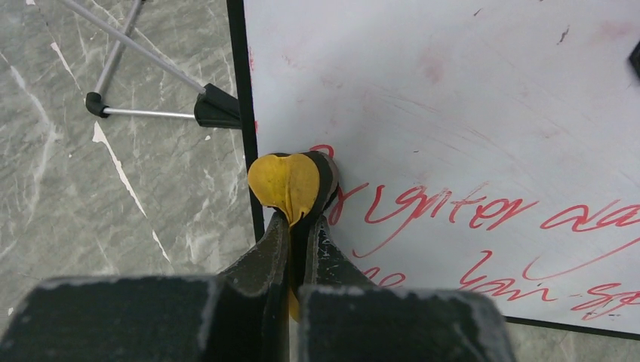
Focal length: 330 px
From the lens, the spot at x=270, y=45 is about 11.8cm away.
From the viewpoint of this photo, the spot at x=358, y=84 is 12.2cm away.
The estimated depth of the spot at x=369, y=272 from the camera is 18.4cm.
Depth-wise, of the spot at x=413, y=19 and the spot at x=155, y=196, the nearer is the spot at x=413, y=19.
